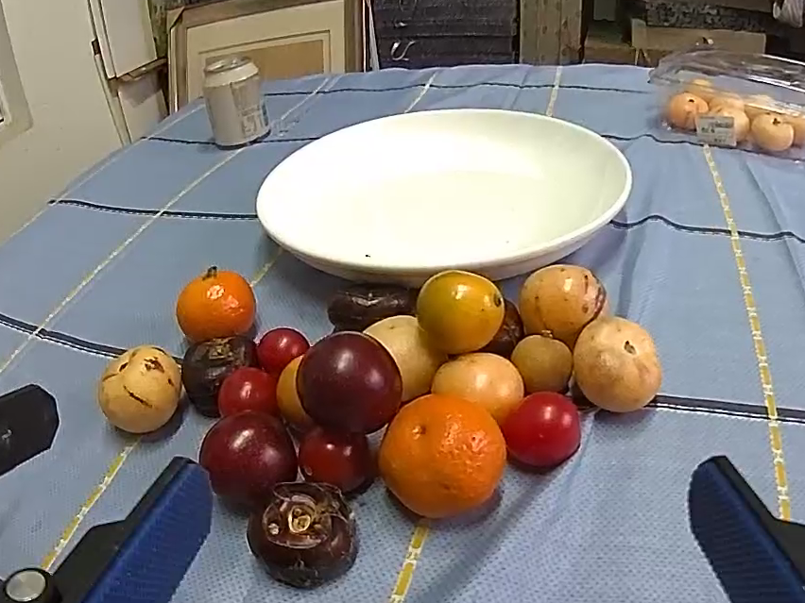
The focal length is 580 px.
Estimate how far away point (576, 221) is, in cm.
38.3
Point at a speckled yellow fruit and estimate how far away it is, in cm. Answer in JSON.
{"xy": [139, 389], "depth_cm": 24.9}
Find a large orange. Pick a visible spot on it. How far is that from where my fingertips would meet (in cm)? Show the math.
Where the fingertips would meet: pixel (453, 461), depth: about 12.9 cm
Large orange: pixel (444, 448), depth: about 20.5 cm
Forward = object depth - fingertip depth = 20.5 - 12.9 = 7.6 cm
Right of the fingertips: about -0.2 cm
Down from the fingertips: about 1.7 cm
Straight-line distance = sqrt(forward^2 + right^2 + down^2) = sqrt(7.6^2 + (-0.2)^2 + 1.7^2) = 7.8 cm
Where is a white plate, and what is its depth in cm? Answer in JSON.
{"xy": [496, 192], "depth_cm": 43.2}
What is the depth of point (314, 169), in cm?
45.0
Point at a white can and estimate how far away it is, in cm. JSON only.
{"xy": [229, 82], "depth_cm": 55.3}
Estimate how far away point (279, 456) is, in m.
0.221
